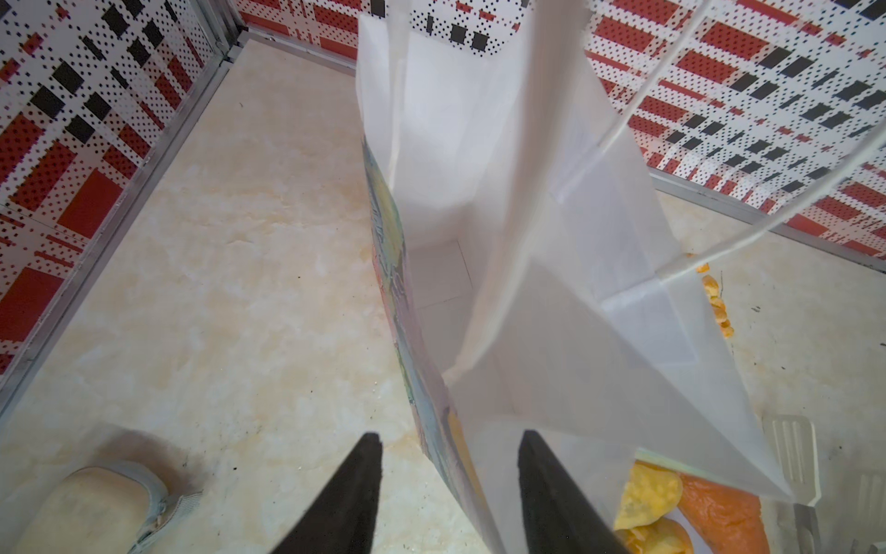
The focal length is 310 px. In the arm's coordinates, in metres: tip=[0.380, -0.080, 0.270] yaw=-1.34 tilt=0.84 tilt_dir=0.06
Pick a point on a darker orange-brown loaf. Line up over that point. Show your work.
Darker orange-brown loaf: at (721, 510)
Where the gripper would land: (401, 414)
Error right in the picture ≈ 0.332 m
Error up in the picture ≈ -0.090 m
Picture right, in the arm's axes = (cos(yaw), sin(yaw)) = (cos(-1.34), sin(-1.34)) = (0.229, -0.973)
Picture up, in the arm's axes = (-sin(yaw), cos(yaw)) = (0.973, 0.229)
Move = error right · picture right + error up · picture up = 0.332 · (0.229, -0.973) + (-0.090) · (0.973, 0.229) = (-0.012, -0.344) m
New position = tip + move = (0.380, -0.080) + (-0.012, -0.344) = (0.368, -0.424) m
Distance to move = √((-0.012)² + (-0.344)²) = 0.344 m
Lined up before the move (within 0.02 m)? 0.344 ≥ 0.02, so no
